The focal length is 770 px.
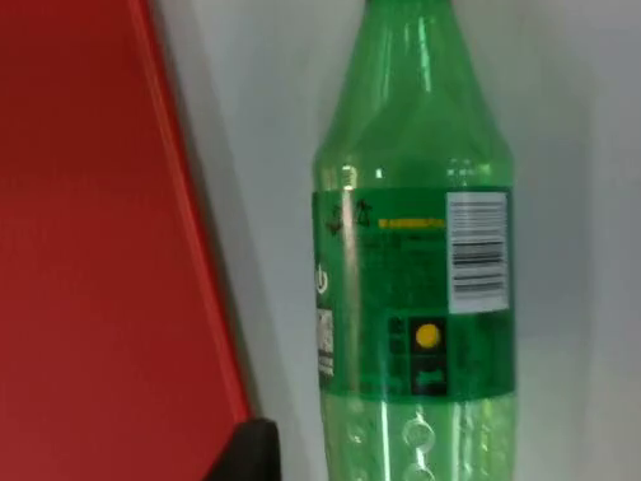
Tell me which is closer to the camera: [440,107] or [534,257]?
[440,107]

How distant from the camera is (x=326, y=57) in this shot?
0.911ft

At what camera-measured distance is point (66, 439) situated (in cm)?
29.2

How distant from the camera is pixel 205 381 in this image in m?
0.283

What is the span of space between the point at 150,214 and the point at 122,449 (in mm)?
89

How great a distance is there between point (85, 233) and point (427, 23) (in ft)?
0.480

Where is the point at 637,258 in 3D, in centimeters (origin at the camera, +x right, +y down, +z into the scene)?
(10.5, 0.6, 25.9)

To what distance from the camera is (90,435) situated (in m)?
0.290

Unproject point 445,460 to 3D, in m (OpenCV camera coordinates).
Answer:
(0.035, 0.061, 0.214)

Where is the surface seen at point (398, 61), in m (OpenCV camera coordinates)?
(0.023, -0.053, 0.232)

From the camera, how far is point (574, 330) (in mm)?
262

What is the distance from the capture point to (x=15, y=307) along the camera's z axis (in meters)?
0.295

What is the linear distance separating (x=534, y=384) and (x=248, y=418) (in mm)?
100

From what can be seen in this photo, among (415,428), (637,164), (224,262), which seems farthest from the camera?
(224,262)

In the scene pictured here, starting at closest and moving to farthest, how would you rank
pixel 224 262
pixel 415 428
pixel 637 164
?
pixel 415 428 < pixel 637 164 < pixel 224 262

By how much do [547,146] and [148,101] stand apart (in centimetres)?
14.3

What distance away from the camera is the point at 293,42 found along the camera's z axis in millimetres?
280

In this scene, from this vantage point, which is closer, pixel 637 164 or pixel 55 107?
pixel 637 164

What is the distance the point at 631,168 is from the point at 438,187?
0.082 meters

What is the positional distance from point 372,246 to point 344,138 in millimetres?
37

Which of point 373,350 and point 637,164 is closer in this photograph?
point 373,350

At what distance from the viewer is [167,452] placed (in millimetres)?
285

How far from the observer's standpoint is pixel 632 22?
26.1cm
